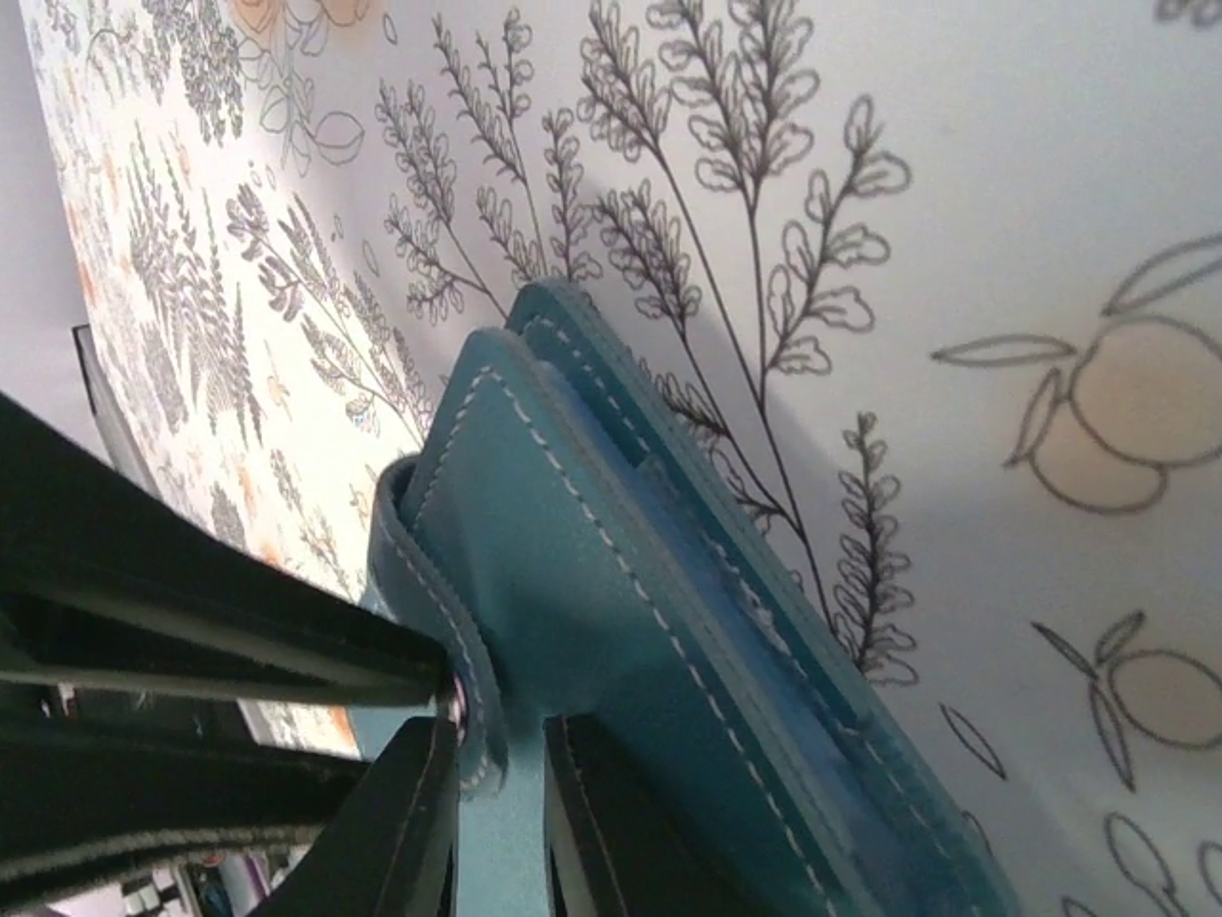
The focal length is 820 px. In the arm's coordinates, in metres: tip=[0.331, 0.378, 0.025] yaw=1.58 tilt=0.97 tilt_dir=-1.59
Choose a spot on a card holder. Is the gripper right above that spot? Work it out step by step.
Card holder: at (678, 574)
Spot straight below the gripper: (545, 742)
Offset right in the picture ≈ 0.016 m
Offset up in the picture ≈ 0.030 m
Picture right, in the arm's axes = (cos(yaw), sin(yaw)) = (cos(1.58), sin(1.58)) = (-0.009, 1.000)
Picture up, in the arm's axes = (-sin(yaw), cos(yaw)) = (-1.000, -0.009)
Move = offset right × picture right + offset up × picture up = 0.016 × (-0.009, 1.000) + 0.030 × (-1.000, -0.009) = (-0.030, 0.016) m
New position = tip + move = (0.331, 0.378) + (-0.030, 0.016) = (0.301, 0.394) m
Length of the move = √((-0.030)² + 0.016²) = 0.034 m
Lined up (within 0.02 m)? 0.034 ≥ 0.02, so no
